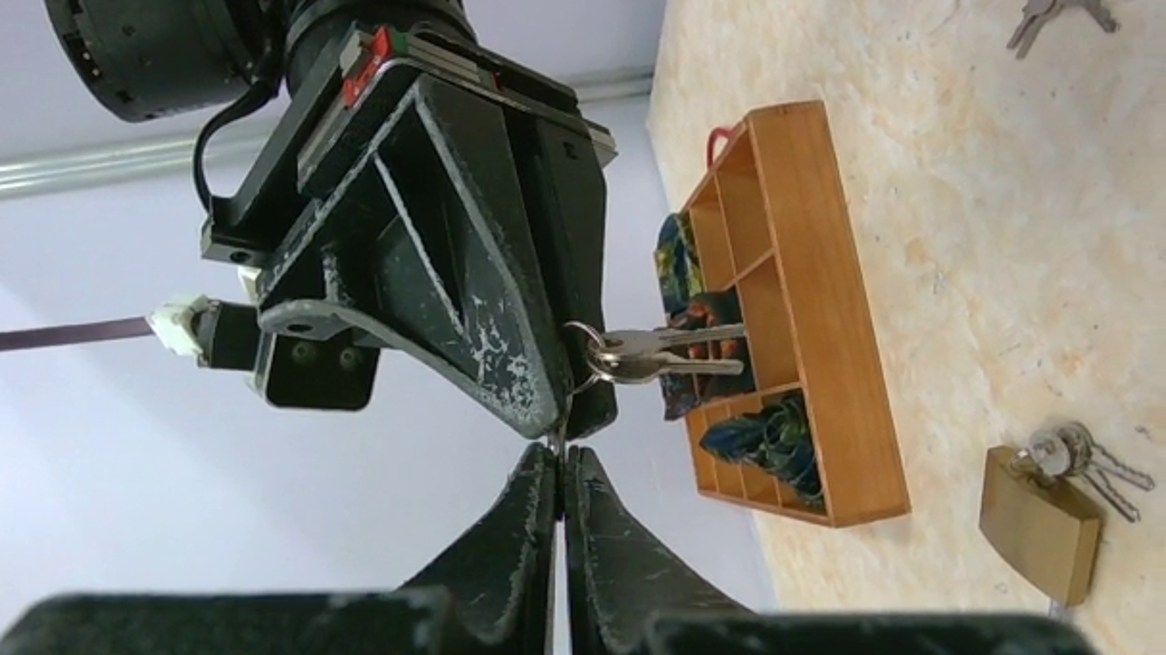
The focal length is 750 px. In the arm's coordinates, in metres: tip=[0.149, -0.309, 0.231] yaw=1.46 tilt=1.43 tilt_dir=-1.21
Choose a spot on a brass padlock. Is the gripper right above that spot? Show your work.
Brass padlock: pixel (1040, 523)
Spot straight below the gripper: right of the picture
Gap right in the picture: about 0.036 m, after correcting for the viewing angle (in raw pixels, the point is left of the landing spot)
Gap up in the picture: about -0.168 m
Picture right, in the arm's axes = (cos(yaw), sin(yaw)) = (cos(1.46), sin(1.46)) = (0.111, 0.994)
Picture up, in the arm's axes = (-sin(yaw), cos(yaw)) = (-0.994, 0.111)
Move = gap right * picture right + gap up * picture up = 0.036 * (0.111, 0.994) + (-0.168) * (-0.994, 0.111) = (0.171, 0.017) m
Goal = tip + move = (0.149, -0.309) + (0.171, 0.017) = (0.320, -0.292) m
Length of the move = sqrt(0.171^2 + 0.017^2) = 0.172 m
Lined up (within 0.02 m)? 0.172 >= 0.02, so no
